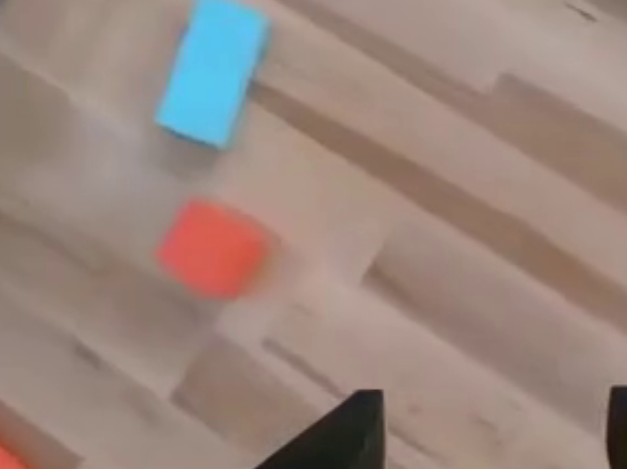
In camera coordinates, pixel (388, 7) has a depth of 32.9 cm.
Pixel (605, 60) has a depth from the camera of 30.2 cm.
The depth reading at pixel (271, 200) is 33.3 cm.
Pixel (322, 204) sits 32.7 cm from the camera.
